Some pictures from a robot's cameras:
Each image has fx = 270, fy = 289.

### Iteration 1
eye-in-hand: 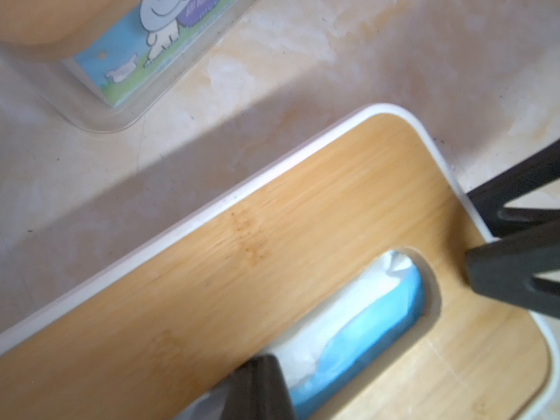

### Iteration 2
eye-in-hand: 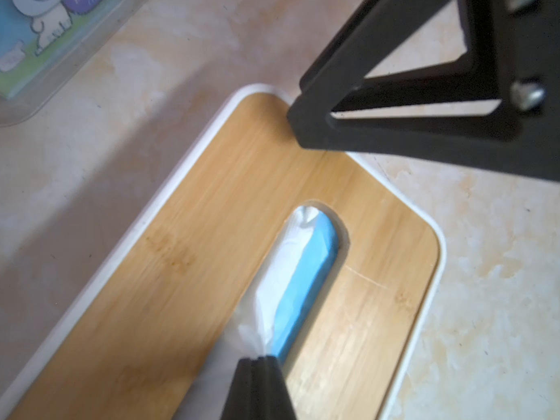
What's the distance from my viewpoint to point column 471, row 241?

about 231mm

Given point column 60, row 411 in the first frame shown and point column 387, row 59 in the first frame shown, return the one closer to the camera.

point column 60, row 411 in the first frame shown

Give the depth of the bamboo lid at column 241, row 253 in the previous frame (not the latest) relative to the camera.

about 92mm

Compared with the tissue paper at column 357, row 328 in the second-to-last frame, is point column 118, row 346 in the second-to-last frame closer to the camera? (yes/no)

yes

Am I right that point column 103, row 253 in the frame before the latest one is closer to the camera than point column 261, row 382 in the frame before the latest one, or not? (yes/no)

no

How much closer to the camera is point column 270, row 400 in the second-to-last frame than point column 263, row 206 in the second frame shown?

36mm

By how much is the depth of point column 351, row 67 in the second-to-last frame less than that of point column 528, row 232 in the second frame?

69mm

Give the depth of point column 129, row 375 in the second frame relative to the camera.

about 77mm

